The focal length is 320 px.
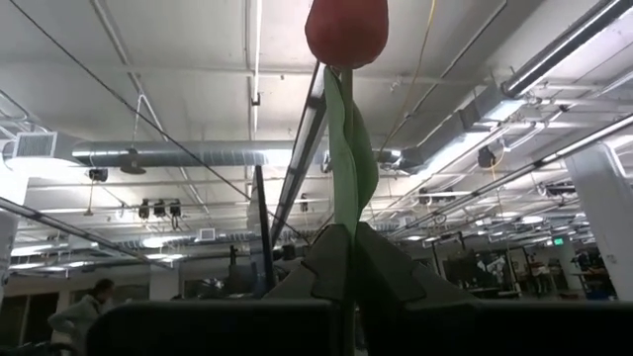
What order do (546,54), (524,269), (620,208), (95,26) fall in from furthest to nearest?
(524,269), (620,208), (546,54), (95,26)

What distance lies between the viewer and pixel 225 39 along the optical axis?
100.52 inches

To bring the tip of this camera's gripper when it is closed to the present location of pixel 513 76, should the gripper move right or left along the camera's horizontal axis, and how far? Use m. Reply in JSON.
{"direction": "right", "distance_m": 1.892}

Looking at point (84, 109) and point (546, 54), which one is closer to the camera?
point (546, 54)

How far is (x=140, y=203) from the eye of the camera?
4929 millimetres

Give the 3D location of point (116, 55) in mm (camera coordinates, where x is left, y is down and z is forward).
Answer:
(1642, -1006, 2585)

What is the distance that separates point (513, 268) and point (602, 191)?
1.730 meters

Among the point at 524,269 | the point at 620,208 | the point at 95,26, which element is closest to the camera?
the point at 95,26

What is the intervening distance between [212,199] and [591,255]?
630.8 cm

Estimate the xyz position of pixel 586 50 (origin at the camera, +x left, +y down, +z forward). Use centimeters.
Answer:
(-259.0, -123.4, 304.7)

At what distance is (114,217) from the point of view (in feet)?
15.674

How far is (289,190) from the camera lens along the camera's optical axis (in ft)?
11.581

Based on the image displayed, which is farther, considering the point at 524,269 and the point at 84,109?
the point at 524,269

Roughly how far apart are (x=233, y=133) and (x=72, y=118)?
158.5cm

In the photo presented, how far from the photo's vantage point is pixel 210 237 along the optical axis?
17.085 feet

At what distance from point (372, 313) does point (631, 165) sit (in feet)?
21.749

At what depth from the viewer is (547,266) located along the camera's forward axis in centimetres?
517.4

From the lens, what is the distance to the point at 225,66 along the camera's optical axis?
2.811 meters

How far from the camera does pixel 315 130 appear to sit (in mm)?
2417

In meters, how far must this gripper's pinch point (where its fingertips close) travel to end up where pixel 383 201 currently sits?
5.419

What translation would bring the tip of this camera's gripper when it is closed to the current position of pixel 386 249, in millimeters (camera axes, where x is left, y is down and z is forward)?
(-7, 0, -27)

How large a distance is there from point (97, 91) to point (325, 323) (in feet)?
11.854

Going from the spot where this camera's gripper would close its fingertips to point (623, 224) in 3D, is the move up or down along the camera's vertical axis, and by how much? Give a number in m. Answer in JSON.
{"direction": "down", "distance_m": 0.547}

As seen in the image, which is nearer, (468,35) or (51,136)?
(468,35)

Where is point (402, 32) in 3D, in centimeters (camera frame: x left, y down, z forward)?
(-71.4, -123.6, 267.7)

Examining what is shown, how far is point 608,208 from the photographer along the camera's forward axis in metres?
4.028

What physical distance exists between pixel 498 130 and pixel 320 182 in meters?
2.422
